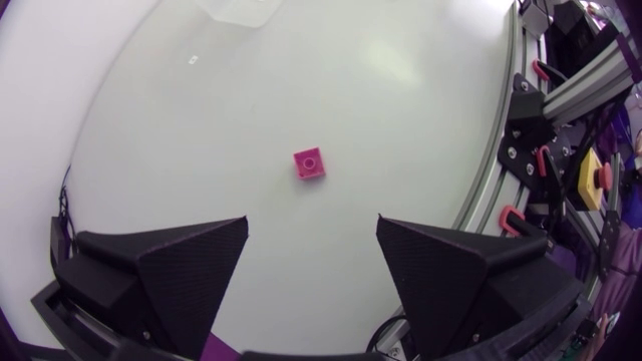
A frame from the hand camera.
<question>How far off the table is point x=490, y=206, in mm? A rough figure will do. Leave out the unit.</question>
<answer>35</answer>
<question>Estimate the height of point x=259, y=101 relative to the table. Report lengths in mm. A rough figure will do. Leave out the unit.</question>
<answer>0</answer>
